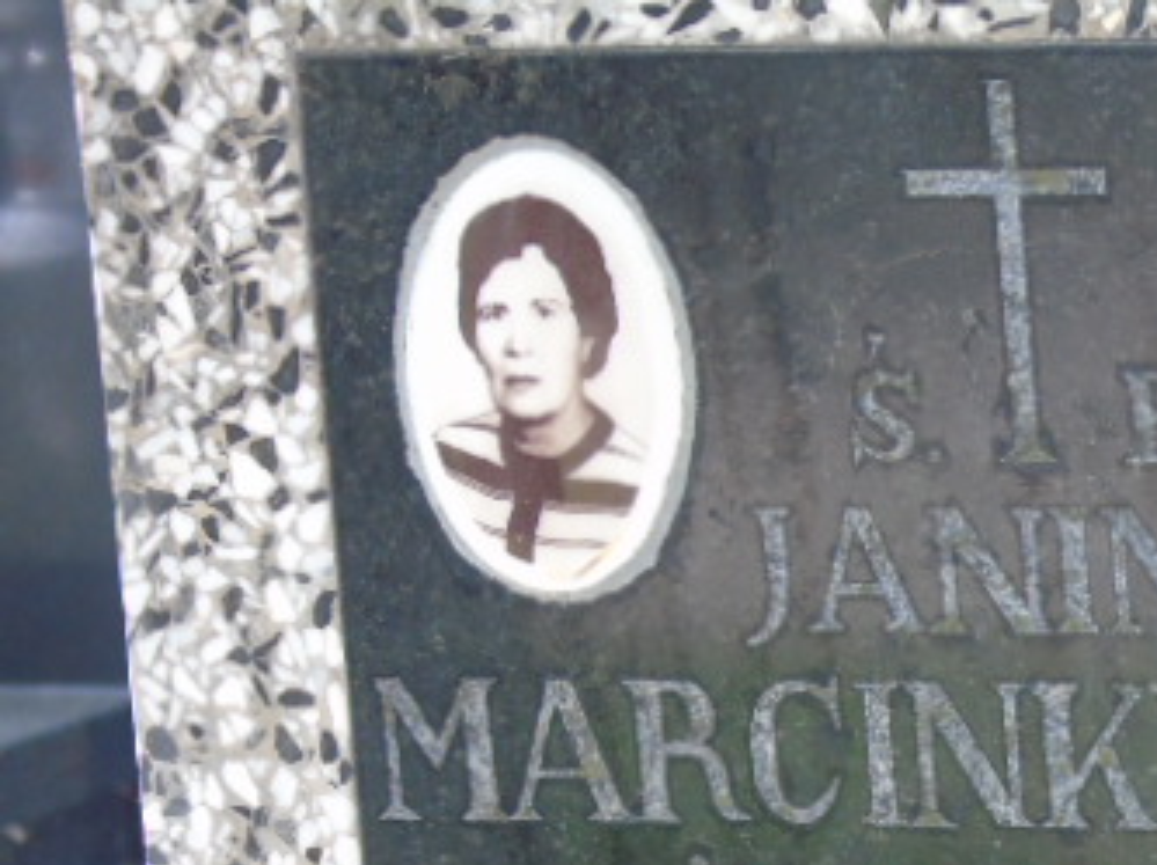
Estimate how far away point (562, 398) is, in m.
3.484
